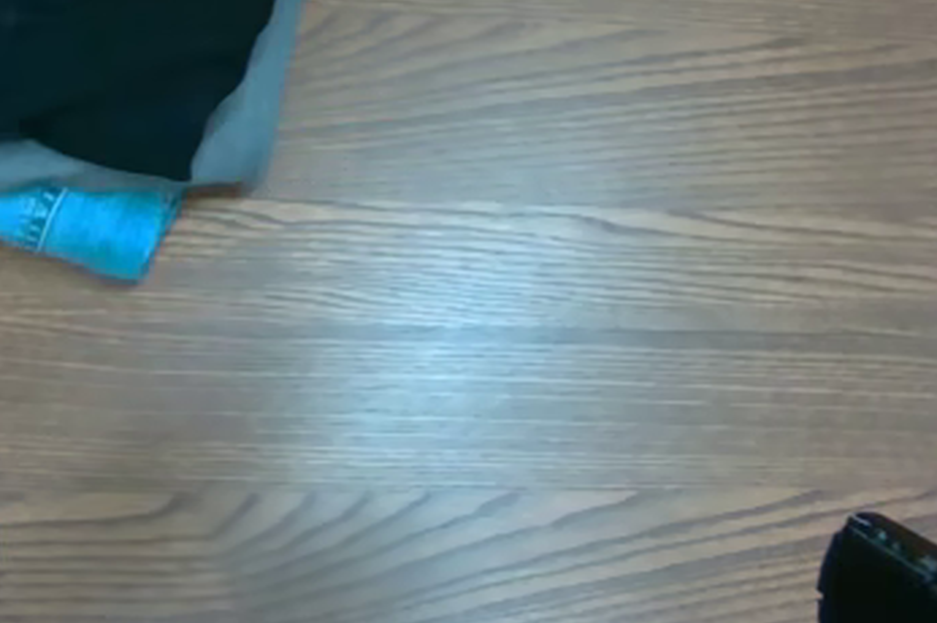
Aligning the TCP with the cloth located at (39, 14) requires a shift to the left.
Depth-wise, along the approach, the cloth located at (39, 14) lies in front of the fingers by 0.33 m.
